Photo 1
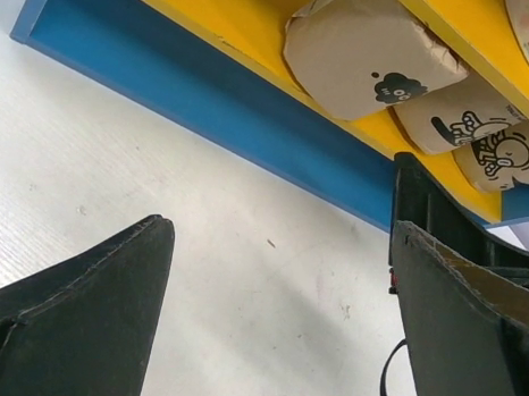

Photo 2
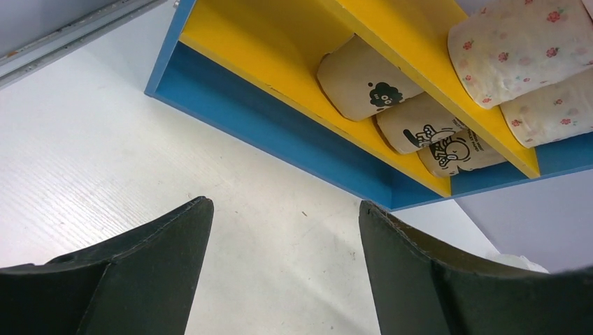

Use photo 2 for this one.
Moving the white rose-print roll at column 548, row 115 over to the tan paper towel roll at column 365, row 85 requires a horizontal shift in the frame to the left.
